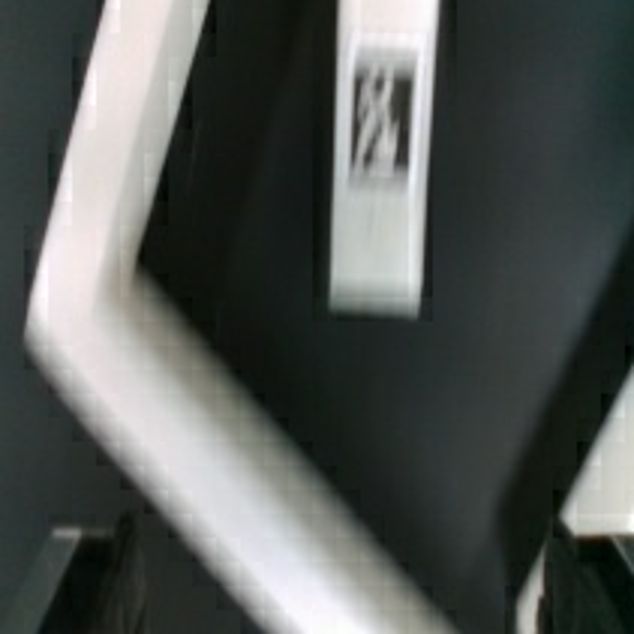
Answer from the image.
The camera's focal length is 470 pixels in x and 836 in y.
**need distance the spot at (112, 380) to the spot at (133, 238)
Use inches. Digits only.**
1.4

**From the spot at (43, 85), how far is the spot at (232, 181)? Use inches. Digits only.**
3.1

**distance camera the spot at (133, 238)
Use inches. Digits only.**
7.5

